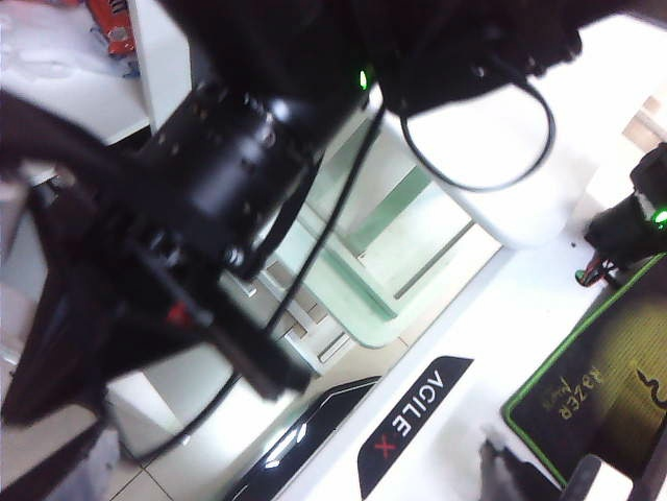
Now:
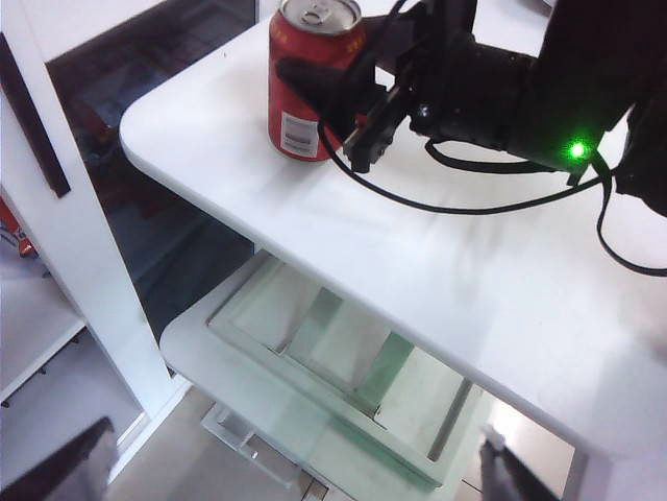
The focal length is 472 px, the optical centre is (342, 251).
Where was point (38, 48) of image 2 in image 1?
out of view
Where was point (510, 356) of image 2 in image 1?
[461, 167]
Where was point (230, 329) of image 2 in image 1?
hidden
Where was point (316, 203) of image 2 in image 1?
hidden
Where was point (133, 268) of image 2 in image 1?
hidden
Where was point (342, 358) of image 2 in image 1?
[344, 211]
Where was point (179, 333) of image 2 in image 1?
hidden
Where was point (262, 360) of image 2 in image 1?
hidden
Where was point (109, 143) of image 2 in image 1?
out of view
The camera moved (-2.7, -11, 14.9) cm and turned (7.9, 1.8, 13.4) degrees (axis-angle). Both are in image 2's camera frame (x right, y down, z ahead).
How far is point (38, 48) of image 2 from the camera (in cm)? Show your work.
In image 1: out of view, so can't triangulate
Depth by eye ≈ 33.2 cm
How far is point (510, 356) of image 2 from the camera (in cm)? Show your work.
In image 1: (461, 167)
Lens distortion: small
With the camera's turn undone = (461, 167) rotated by (-7.9, -1.8, -13.4) degrees = (429, 210)
Shift in y = 210 - 356 = -146 px
Pixels from centre = 210 - 251 = -41 px
Depth = (focal length × move down - pixels from centre × move ahead) / shift = (472 × (-11) - (-41) × 14.9) / (-146) = (-5192 - (-610.9)) / (-146) = -4581.1 / (-146) = 31.4 cm
